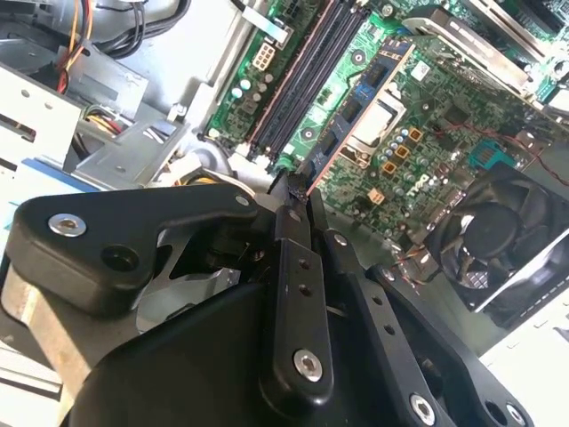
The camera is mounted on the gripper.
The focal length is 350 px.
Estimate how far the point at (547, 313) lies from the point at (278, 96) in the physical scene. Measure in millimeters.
about 246mm
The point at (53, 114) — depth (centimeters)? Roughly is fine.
about 16cm
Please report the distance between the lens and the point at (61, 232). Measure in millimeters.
about 68mm
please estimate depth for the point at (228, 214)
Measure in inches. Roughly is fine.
about 4in
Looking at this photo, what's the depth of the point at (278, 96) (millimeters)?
about 294mm
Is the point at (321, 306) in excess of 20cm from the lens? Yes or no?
no
